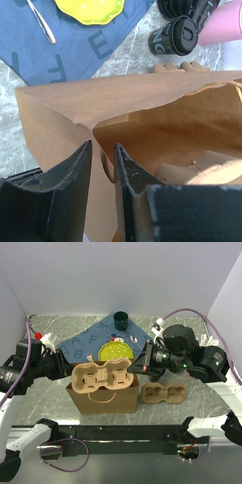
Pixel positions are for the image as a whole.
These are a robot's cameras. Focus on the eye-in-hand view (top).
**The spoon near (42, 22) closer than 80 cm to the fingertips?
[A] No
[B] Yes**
[B] Yes

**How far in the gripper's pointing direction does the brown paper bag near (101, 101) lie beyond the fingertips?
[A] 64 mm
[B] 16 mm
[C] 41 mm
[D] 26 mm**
[A] 64 mm

